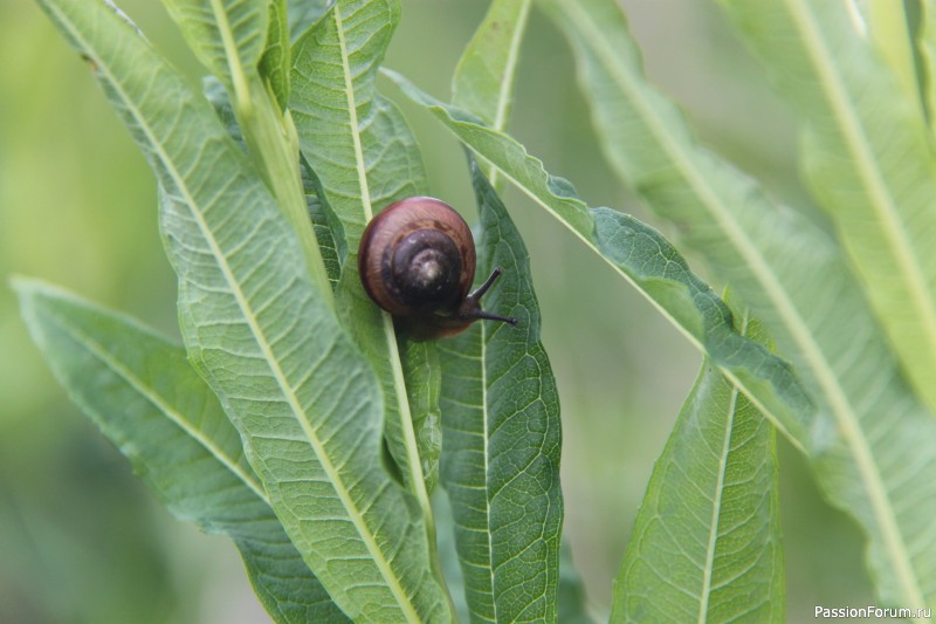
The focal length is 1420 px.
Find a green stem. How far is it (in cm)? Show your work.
Position in the image: (281, 169)
Opposite edges: (250, 77), (332, 307)
Size in pixels = √((332 − 250)² + (307 − 77)²) = 244 px
True size ≈ 3.2 cm
Distance = focal length × true size ÷ size in pixels = 1420 × 3.2 ÷ 244 = 18.6 cm
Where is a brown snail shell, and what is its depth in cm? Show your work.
Position in the image: (424, 268)
Opposite edges: (385, 208), (462, 330)
Size in pixels = √((462 − 385)² + (330 − 208)²) = 144 px
True size ≈ 2.2 cm
Distance = focal length × true size ÷ size in pixels = 1420 × 2.2 ÷ 144 = 21.7 cm
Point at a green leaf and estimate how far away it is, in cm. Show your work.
Position in the image: (641, 267)
Opposite edges: (389, 74), (810, 415)
Size in pixels = √((810 − 389)² + (415 − 74)²) = 542 px
True size ≈ 7.1 cm
Distance = focal length × true size ÷ size in pixels = 1420 × 7.1 ÷ 542 = 18.6 cm
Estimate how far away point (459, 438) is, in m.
0.209
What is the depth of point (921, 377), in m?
0.166
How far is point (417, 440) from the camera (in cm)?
19.8
